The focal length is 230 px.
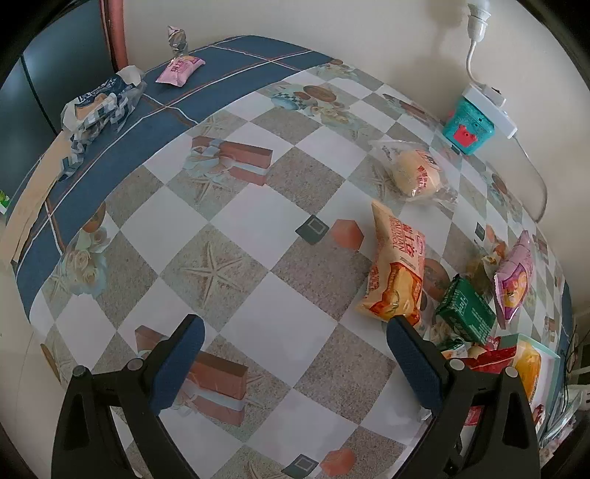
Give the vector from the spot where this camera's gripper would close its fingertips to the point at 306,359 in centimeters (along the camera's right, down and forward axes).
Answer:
(1.0, 4.3, 2.3)

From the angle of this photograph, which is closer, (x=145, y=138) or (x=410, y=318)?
(x=410, y=318)

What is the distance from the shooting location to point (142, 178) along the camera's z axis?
7.25 inches

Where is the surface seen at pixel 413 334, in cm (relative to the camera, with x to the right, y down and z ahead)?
(5.3, 3.6, 8.6)

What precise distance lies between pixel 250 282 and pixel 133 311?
101mm

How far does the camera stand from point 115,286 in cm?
14.6

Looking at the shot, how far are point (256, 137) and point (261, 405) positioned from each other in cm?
25.2

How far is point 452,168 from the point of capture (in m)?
0.271

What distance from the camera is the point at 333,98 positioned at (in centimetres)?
27.8

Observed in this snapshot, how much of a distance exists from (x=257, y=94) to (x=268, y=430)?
374 mm

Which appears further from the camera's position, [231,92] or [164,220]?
[231,92]

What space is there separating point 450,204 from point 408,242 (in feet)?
0.481

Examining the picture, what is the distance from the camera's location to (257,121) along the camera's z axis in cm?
23.3

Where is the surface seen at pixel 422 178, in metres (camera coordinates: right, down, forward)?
(0.122, -0.071, 0.182)

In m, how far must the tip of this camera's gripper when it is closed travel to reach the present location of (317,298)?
0.045

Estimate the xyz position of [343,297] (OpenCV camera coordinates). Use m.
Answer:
(0.039, 0.035, 0.175)

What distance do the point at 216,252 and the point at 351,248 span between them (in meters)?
0.112

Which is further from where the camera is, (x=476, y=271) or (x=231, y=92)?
(x=231, y=92)

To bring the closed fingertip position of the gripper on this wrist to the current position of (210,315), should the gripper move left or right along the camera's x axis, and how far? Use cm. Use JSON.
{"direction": "left", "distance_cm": 6.1}

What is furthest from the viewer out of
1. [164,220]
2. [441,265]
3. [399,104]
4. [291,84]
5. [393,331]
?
[399,104]

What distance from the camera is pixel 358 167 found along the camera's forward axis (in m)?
0.229

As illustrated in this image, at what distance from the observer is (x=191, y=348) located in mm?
88

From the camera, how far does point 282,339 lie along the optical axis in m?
0.156

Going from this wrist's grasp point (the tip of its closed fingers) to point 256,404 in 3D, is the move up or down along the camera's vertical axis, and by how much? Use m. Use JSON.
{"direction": "down", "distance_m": 0.074}

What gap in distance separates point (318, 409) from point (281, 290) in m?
0.098

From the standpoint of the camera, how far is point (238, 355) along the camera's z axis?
147mm

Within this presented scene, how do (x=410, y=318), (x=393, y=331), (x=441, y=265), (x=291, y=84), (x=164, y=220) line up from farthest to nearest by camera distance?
(x=291, y=84) → (x=441, y=265) → (x=164, y=220) → (x=410, y=318) → (x=393, y=331)
